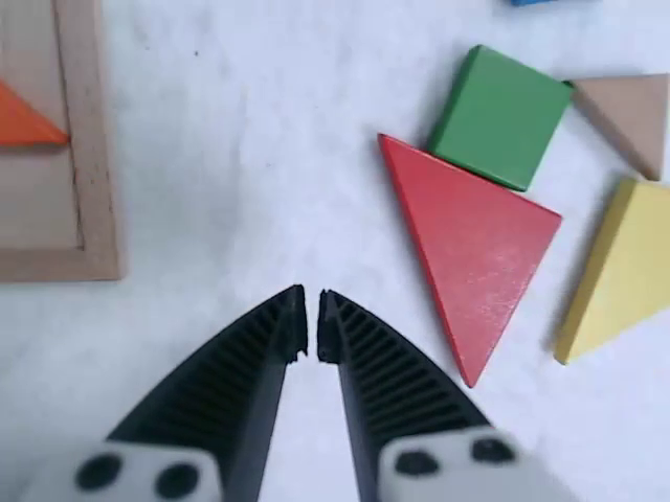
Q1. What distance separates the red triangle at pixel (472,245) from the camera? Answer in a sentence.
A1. It's 6.2 inches away.

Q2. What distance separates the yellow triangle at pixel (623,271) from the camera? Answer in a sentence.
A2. It's 6.5 inches away.

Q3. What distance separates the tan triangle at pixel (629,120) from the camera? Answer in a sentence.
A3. It's 6.1 inches away.

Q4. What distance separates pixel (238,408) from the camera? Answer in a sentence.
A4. It's 3.6 inches away.

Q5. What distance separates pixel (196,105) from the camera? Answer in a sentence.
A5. It's 6.0 inches away.

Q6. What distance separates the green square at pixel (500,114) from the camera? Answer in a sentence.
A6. It's 5.9 inches away.

